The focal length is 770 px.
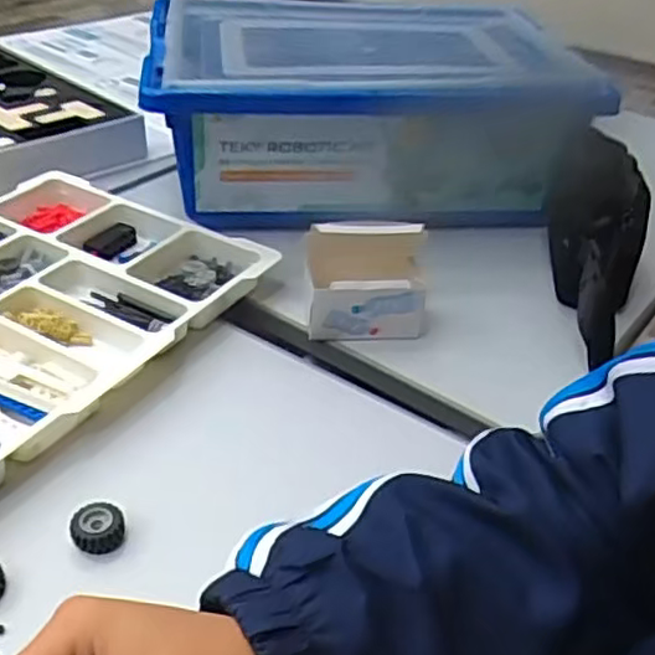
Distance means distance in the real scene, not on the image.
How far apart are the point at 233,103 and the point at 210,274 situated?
0.140m

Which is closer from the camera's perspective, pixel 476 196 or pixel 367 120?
pixel 367 120

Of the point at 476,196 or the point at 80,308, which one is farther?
the point at 476,196

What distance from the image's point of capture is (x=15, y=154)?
72.5 cm

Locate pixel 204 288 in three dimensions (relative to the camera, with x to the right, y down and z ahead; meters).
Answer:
(-0.099, -0.031, 0.619)

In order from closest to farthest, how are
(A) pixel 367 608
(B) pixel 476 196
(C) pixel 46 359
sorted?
(A) pixel 367 608 → (C) pixel 46 359 → (B) pixel 476 196

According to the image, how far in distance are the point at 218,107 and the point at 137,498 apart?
0.331 meters

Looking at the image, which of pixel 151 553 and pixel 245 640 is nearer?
pixel 245 640

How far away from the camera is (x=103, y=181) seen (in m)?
0.787

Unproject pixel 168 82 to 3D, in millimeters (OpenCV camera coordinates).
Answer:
(-133, -204, 649)

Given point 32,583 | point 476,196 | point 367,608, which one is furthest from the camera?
point 476,196

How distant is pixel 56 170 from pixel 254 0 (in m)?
0.280

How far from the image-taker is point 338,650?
31.2 cm

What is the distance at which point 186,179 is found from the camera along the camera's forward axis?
688 mm

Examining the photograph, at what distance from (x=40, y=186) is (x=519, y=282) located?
0.448m

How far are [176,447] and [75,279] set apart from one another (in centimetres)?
21.8

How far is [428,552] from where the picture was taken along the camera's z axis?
369 millimetres

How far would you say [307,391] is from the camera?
0.542 meters

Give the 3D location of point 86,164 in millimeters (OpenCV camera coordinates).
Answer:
(-242, -163, 775)

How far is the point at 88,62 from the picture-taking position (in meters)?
1.107

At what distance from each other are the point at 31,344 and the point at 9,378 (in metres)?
0.035

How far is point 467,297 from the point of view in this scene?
0.653m

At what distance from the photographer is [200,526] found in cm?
45.8
